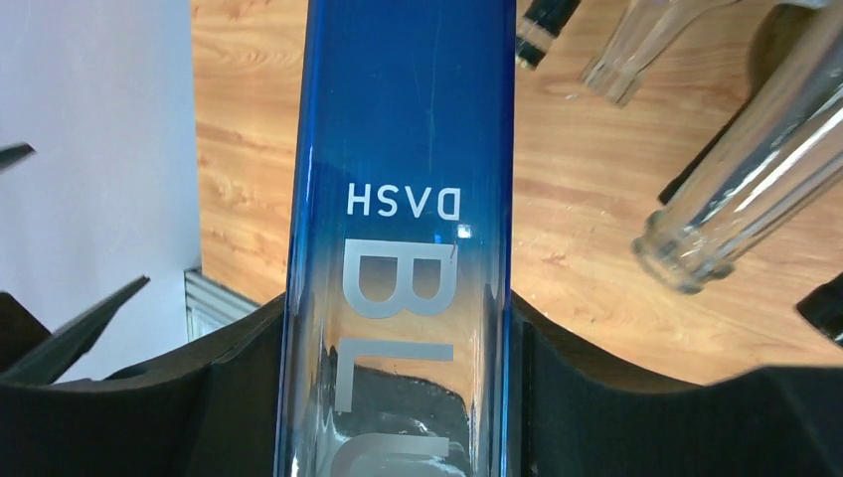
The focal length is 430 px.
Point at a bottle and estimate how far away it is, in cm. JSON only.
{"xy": [394, 406], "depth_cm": 10.0}
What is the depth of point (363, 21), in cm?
11.1
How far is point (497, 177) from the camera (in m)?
0.11
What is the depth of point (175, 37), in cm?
66.9
